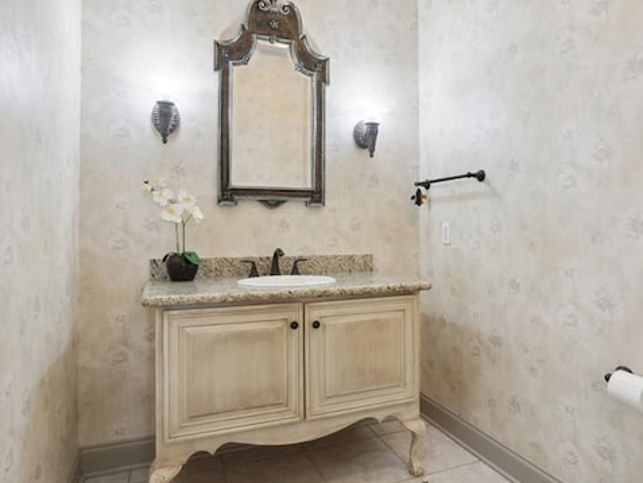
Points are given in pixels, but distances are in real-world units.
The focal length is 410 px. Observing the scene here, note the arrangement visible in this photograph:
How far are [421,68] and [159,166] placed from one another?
1642 millimetres

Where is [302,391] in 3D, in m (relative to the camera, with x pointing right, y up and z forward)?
(-0.07, -0.62, 1.68)

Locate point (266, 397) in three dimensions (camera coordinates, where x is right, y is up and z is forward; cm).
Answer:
(-22, -62, 163)

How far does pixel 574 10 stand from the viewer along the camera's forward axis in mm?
1531

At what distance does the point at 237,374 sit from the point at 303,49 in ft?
5.59

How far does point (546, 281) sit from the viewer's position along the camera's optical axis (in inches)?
65.4

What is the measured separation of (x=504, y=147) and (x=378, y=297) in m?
0.91

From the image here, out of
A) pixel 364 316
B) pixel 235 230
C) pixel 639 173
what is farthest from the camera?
pixel 235 230

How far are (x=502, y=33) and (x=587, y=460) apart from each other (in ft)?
6.05

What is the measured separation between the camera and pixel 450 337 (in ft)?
7.37

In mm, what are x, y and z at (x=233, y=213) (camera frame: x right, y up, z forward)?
(-452, 144, 2147)

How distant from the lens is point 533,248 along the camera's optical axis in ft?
5.67

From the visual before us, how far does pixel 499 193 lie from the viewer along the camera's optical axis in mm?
1919

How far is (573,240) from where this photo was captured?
1.54 m

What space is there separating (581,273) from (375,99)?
1.48m

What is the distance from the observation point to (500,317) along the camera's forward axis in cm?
191

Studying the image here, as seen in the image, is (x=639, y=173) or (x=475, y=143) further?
(x=475, y=143)

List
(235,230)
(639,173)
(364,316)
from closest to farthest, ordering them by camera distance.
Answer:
(639,173) < (364,316) < (235,230)

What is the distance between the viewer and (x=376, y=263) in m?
2.42

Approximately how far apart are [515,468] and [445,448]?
383 millimetres

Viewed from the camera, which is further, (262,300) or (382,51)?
(382,51)

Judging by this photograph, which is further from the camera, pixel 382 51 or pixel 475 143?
pixel 382 51

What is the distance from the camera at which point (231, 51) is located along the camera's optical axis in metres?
2.12
